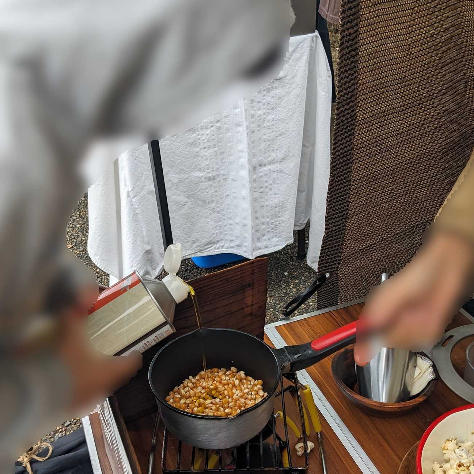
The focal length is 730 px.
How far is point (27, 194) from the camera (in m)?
0.51
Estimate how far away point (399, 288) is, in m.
0.85
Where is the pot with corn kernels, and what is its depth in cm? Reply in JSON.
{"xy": [226, 394], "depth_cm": 99.4}
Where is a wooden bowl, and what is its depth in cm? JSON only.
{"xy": [364, 402], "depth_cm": 104.3}
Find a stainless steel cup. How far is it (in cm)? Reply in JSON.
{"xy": [388, 373], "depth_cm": 103.5}
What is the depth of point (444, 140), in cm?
108.7
